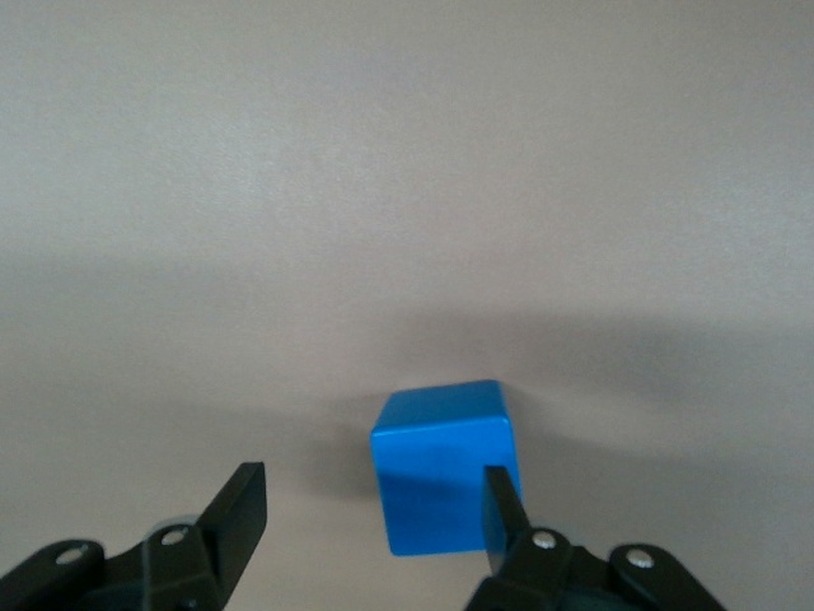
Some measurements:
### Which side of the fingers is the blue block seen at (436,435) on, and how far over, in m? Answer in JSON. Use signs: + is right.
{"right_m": 0.020}

